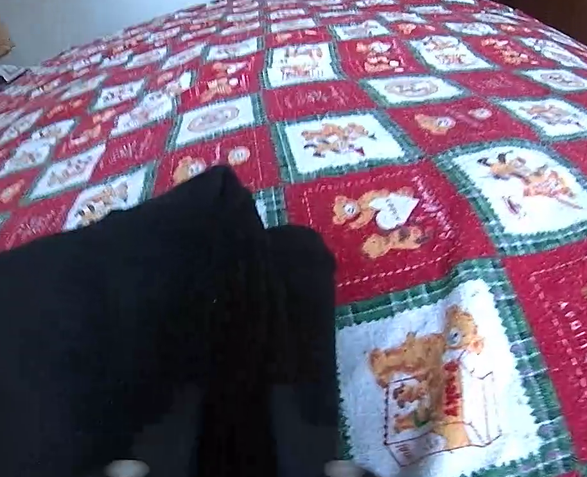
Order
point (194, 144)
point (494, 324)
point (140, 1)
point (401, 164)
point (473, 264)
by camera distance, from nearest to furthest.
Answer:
point (494, 324)
point (473, 264)
point (401, 164)
point (194, 144)
point (140, 1)

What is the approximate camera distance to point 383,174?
232 millimetres

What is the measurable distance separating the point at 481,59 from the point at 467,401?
440mm

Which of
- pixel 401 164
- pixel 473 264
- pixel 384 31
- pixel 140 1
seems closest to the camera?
pixel 473 264

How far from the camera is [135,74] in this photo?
0.607m

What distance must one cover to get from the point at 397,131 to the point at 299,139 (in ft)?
0.236

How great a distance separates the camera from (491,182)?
201 mm

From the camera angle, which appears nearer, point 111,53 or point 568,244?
point 568,244

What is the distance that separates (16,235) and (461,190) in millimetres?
344

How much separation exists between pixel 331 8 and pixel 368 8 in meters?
0.083

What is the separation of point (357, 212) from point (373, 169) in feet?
0.141

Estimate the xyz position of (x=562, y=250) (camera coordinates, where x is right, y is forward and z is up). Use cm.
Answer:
(12.8, 15.6, 0.0)

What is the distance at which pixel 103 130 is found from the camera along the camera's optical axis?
1.408ft

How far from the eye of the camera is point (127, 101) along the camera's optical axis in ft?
1.661

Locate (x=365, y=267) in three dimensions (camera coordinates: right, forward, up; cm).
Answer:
(3.4, 18.3, -1.3)

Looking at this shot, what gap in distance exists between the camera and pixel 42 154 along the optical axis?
1.377 ft

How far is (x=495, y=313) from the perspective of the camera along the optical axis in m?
0.142

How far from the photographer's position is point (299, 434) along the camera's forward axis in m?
0.082

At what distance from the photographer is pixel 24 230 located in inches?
11.37

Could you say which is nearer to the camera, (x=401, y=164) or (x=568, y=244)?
(x=568, y=244)

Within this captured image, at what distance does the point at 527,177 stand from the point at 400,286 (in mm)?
112

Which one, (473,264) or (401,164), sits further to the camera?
(401,164)

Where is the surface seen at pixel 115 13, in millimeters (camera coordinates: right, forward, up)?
(-972, 1893, 1384)
